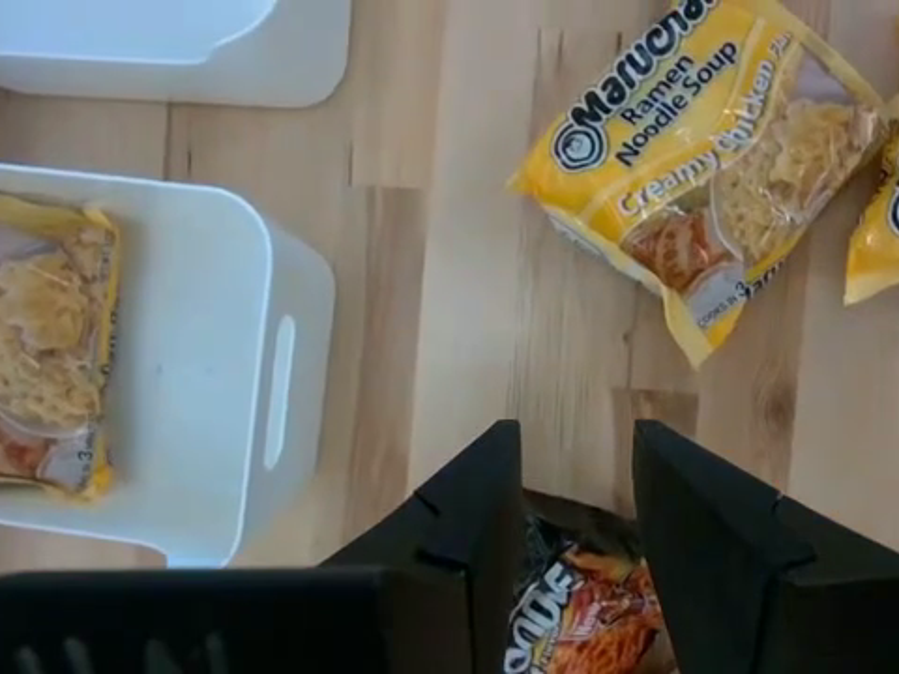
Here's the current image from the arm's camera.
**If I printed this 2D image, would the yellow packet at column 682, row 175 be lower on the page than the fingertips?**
No.

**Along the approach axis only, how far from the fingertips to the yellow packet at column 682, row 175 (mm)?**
154mm or so.

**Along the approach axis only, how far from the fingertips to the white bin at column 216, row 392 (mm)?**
164mm or so.

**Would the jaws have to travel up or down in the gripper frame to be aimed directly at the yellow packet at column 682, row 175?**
You'd move up.

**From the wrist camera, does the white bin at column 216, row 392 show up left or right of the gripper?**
Left, that's it.

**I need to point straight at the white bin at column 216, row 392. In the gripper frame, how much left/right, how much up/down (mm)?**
The gripper should go 154mm to the left and 64mm down.

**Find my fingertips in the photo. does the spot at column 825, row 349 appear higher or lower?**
In the photo, the spot at column 825, row 349 appears higher than the fingertips.

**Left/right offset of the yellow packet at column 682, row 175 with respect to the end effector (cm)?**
Roughly 5.5cm to the right.

